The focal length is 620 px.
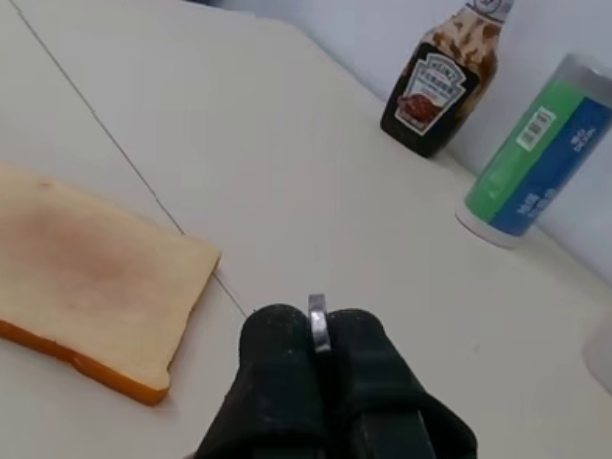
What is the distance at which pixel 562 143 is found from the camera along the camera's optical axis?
48.6cm

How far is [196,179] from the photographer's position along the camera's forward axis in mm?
403

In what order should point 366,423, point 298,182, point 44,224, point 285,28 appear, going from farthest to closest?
point 285,28, point 298,182, point 44,224, point 366,423

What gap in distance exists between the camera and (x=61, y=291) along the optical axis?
10.12 inches

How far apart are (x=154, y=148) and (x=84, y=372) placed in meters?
0.206

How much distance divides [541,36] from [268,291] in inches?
16.67

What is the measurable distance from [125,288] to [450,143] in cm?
48.6

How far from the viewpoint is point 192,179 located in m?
0.401

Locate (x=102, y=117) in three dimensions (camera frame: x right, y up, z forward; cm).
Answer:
(-13.8, 7.6, 41.3)

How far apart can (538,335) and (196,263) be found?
258 mm

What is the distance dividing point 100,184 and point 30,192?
0.055 meters

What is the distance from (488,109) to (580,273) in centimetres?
19.1

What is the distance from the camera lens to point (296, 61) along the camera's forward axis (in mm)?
709

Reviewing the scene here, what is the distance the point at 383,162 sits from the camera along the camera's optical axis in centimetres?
57.5

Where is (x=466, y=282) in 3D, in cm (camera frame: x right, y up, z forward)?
(11.6, -3.9, 45.7)

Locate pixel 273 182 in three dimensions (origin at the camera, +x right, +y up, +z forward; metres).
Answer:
(-0.024, 0.033, 0.447)

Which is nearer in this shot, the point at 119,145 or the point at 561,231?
the point at 119,145

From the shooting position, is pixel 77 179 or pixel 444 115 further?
pixel 444 115

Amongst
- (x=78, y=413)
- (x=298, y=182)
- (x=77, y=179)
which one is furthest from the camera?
(x=298, y=182)

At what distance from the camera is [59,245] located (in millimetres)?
280

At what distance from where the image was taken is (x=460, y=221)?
0.542m

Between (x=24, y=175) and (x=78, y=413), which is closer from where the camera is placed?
(x=78, y=413)

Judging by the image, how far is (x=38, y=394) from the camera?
0.222 m
